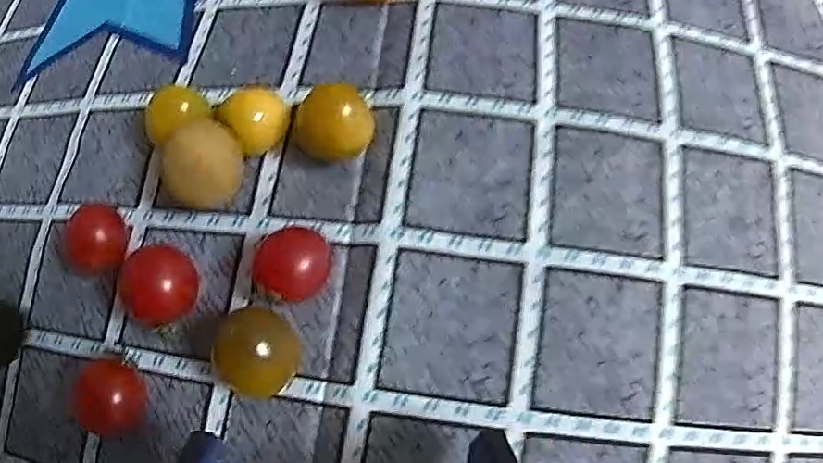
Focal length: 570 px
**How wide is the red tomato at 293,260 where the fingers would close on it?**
2.0 centimeters.

